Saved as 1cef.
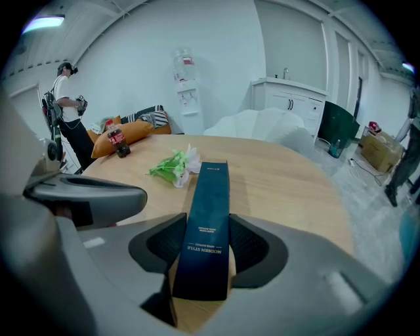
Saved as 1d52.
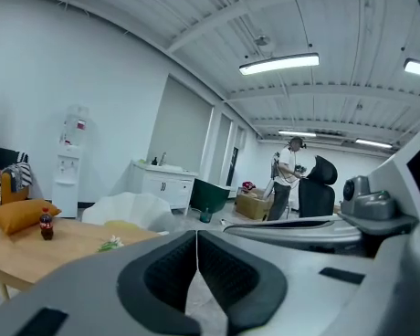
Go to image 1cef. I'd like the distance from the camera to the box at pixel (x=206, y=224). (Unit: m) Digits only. 0.092
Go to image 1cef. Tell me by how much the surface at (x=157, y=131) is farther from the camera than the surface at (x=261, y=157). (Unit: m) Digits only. 0.985
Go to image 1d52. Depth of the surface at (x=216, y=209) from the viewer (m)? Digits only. 2.721
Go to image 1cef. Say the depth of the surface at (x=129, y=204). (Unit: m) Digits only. 0.072
